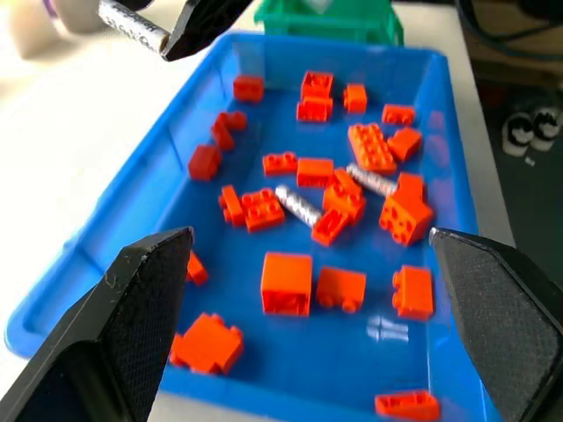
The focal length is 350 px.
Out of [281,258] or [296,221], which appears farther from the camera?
[296,221]

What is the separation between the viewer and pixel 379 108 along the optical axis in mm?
367

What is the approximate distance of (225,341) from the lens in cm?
19.8

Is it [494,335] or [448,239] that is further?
[448,239]

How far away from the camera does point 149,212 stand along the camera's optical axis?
25.5cm

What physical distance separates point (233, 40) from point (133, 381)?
14.69 inches

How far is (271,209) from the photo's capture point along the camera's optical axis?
0.267 metres

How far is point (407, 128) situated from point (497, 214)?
108 mm

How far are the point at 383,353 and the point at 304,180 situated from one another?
14.7 centimetres

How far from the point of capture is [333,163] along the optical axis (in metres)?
0.313

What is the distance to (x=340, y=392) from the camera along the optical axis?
0.192 metres

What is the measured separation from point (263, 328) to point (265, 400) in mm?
70

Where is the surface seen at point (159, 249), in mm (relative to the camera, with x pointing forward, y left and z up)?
(76, 27, -8)

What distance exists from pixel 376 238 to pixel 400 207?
3.2 centimetres

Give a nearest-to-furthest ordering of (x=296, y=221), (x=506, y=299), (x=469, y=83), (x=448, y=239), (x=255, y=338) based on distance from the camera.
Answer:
1. (x=506, y=299)
2. (x=448, y=239)
3. (x=255, y=338)
4. (x=296, y=221)
5. (x=469, y=83)

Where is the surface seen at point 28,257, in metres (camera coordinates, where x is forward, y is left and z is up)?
(0.247, 0.182, -0.031)

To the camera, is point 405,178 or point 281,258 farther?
point 405,178

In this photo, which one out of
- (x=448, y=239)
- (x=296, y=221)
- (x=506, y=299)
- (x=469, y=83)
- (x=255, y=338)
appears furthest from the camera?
(x=469, y=83)

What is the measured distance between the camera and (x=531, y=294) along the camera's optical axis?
0.202 feet

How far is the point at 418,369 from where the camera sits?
200 millimetres

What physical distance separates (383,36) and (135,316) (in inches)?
14.85

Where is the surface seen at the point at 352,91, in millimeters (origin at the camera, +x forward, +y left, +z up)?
(365, -75, 130)

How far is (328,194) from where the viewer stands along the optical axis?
0.267 m
